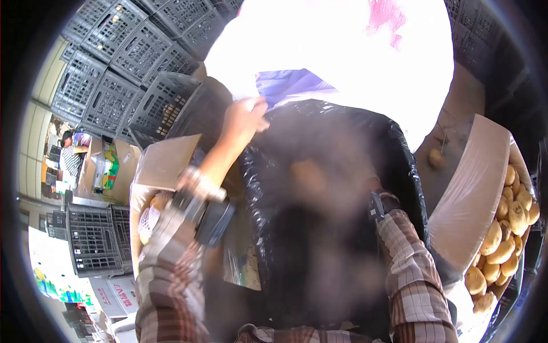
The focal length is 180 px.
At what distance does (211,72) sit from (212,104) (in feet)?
0.688

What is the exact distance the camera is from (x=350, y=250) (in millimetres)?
535

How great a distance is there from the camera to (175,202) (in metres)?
0.211

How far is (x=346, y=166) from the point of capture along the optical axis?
0.498 m

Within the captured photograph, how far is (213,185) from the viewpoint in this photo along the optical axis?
9.58 inches

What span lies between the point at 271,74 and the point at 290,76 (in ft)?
0.181

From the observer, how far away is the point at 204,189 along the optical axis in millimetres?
235

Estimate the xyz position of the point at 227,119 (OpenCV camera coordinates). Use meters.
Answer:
(-0.093, -0.102, 0.267)

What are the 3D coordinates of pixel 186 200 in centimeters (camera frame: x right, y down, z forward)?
(-13.3, 2.5, 21.3)

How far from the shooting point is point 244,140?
0.272 m

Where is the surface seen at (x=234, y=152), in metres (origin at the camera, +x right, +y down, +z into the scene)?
(-0.077, -0.045, 0.265)

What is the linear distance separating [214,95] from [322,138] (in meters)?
0.374

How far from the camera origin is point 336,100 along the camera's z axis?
1.115 feet

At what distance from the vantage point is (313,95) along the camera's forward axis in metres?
0.348

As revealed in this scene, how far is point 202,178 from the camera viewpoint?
233 mm
